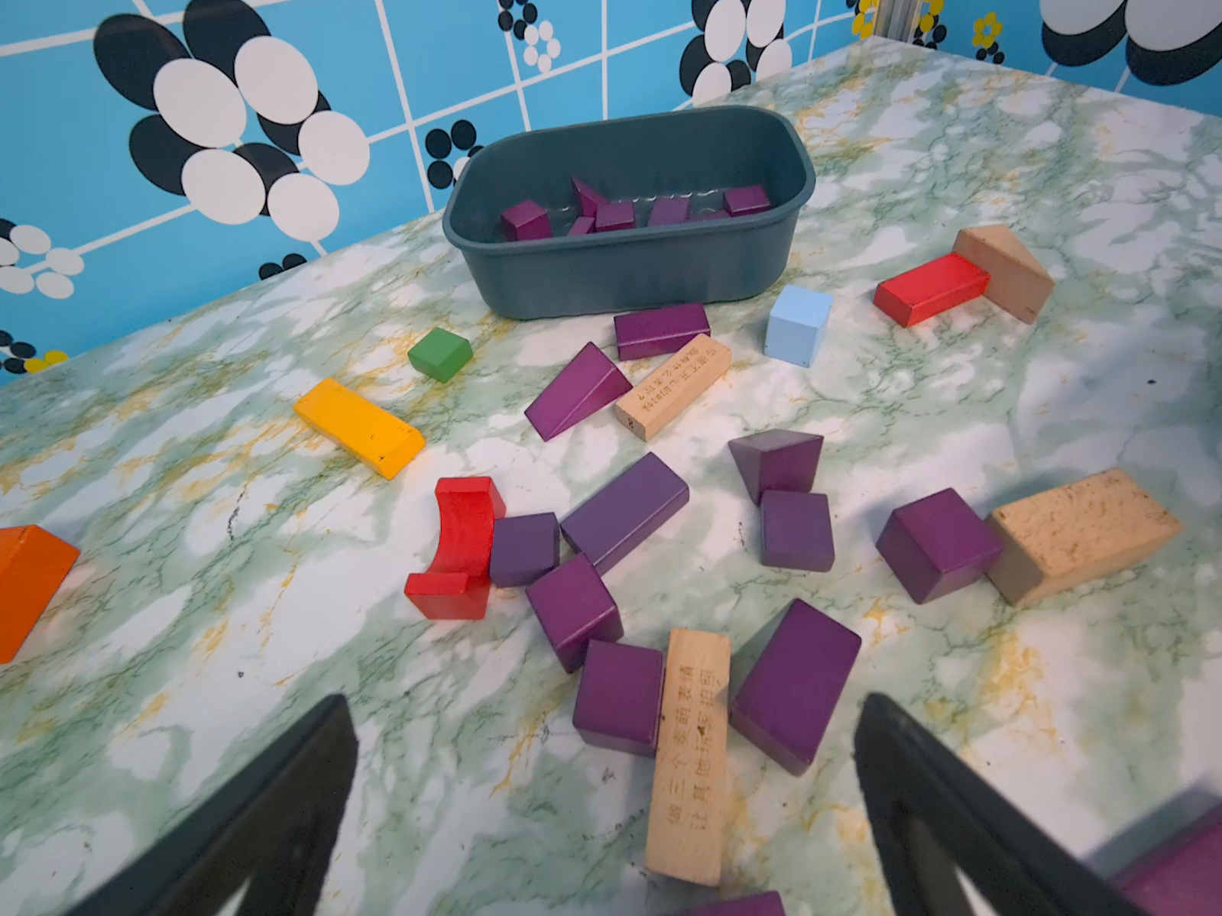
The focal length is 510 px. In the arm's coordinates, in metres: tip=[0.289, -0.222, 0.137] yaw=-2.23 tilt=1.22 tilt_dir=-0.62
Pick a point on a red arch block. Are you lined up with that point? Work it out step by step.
Red arch block: at (448, 590)
Where the gripper would land if it went straight down: (637, 825)
Error right in the picture ~ -0.074 m
Error up in the picture ~ 0.076 m
Picture right, in the arm's axes = (cos(yaw), sin(yaw)) = (cos(-2.23), sin(-2.23)) = (-0.612, -0.790)
Picture up, in the arm's axes = (-sin(yaw), cos(yaw)) = (0.790, -0.612)
Move = error right * picture right + error up * picture up = -0.074 * (-0.612, -0.790) + 0.076 * (0.790, -0.612) = (0.105, 0.012) m
Goal = tip + move = (0.289, -0.222) + (0.105, 0.012) = (0.394, -0.210) m
Length of the move = sqrt(0.105**2 + 0.012**2) = 0.106 m
Lined up (within 0.02 m)? 0.106 >= 0.02, so no
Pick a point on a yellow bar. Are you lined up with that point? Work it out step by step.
Yellow bar: at (382, 441)
Where the gripper would land if it went straight down: (637, 825)
Error right in the picture ~ -0.137 m
Error up in the picture ~ 0.173 m
Picture right, in the arm's axes = (cos(yaw), sin(yaw)) = (cos(-2.23), sin(-2.23)) = (-0.612, -0.790)
Picture up, in the arm's axes = (-sin(yaw), cos(yaw)) = (0.790, -0.612)
Move = error right * picture right + error up * picture up = -0.137 * (-0.612, -0.790) + 0.173 * (0.790, -0.612) = (0.221, 0.002) m
Goal = tip + move = (0.289, -0.222) + (0.221, 0.002) = (0.510, -0.220) m
Length of the move = sqrt(0.221**2 + 0.002**2) = 0.221 m
Lined up (within 0.02 m)? 0.221 >= 0.02, so no
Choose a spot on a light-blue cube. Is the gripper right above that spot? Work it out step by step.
Light-blue cube: at (800, 310)
Where the gripper would land if it went straight down: (637, 825)
Error right in the picture ~ 0.112 m
Error up in the picture ~ 0.223 m
Picture right, in the arm's axes = (cos(yaw), sin(yaw)) = (cos(-2.23), sin(-2.23)) = (-0.612, -0.790)
Picture up, in the arm's axes = (-sin(yaw), cos(yaw)) = (0.790, -0.612)
Move = error right * picture right + error up * picture up = 0.112 * (-0.612, -0.790) + 0.223 * (0.790, -0.612) = (0.108, -0.225) m
Goal = tip + move = (0.289, -0.222) + (0.108, -0.225) = (0.397, -0.447) m
Length of the move = sqrt(0.108**2 + (-0.225)**2) = 0.250 m
Lined up (within 0.02 m)? 0.250 >= 0.02, so no
